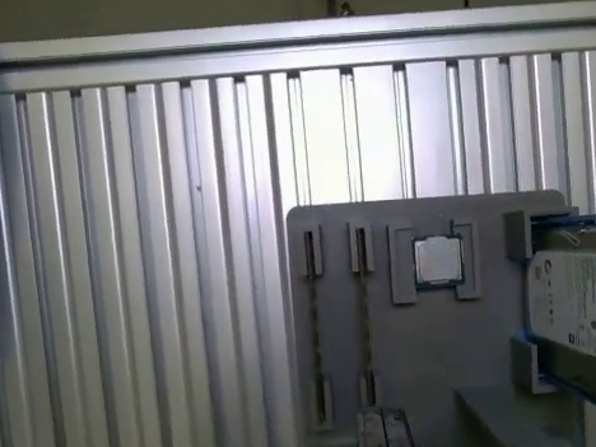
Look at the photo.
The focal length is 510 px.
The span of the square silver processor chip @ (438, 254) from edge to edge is 0.034 m.
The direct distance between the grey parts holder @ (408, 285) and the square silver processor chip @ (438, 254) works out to 0.031 m.
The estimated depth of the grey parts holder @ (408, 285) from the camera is 0.361 m.
